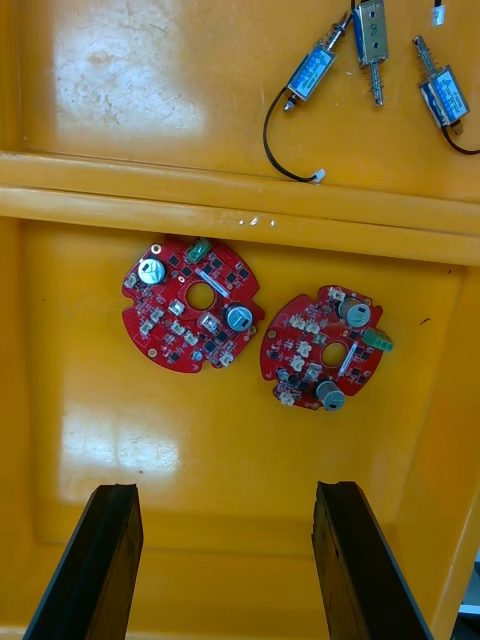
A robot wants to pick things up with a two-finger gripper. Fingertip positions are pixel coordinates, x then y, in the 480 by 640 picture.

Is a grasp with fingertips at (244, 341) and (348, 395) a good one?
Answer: Yes

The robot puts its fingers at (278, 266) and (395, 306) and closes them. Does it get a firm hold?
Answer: No

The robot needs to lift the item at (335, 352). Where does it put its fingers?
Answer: [[239, 363], [348, 400]]

